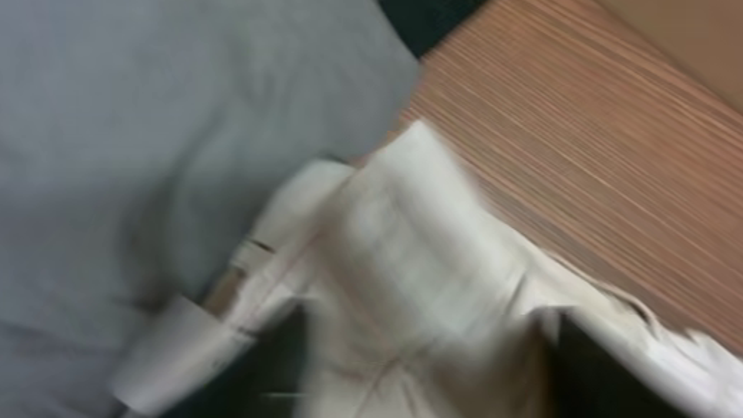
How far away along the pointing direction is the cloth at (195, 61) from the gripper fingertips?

13.1 centimeters.

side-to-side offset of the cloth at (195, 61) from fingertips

Left 10.5 centimeters.

